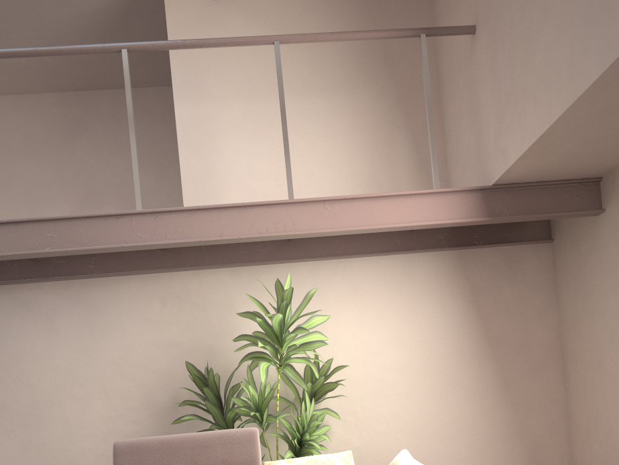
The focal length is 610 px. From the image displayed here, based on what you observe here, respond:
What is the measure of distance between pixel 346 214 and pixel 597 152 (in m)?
1.39

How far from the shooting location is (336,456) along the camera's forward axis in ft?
10.2

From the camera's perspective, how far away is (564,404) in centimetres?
418

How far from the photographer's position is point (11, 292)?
4.21 meters

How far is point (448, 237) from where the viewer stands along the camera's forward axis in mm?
4437

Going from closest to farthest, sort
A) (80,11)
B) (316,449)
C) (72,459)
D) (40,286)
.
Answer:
1. (316,449)
2. (72,459)
3. (40,286)
4. (80,11)

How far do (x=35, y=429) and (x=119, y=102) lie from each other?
3.60m

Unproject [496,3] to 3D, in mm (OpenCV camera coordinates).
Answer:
(1018, -1198, 3703)

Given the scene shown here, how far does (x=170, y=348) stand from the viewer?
4.16 meters

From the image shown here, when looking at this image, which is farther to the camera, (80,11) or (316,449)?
(80,11)

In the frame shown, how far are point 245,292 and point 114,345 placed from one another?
0.97 metres

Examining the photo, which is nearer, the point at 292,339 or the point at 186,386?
the point at 292,339

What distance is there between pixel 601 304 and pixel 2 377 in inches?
155

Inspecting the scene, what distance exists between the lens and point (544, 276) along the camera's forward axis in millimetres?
4411

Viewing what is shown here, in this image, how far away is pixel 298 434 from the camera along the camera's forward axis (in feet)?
11.5

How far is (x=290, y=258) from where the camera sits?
4342 mm

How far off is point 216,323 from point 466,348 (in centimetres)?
178

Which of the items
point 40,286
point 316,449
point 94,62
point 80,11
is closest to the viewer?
point 316,449

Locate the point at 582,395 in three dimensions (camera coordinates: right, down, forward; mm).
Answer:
(1857, 1072, 3956)

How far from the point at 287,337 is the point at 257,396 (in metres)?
0.39

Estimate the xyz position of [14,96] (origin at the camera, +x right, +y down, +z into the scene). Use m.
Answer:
(-2.85, -1.26, 6.51)

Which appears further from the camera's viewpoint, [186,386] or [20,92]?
[20,92]

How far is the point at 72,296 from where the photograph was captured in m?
4.22
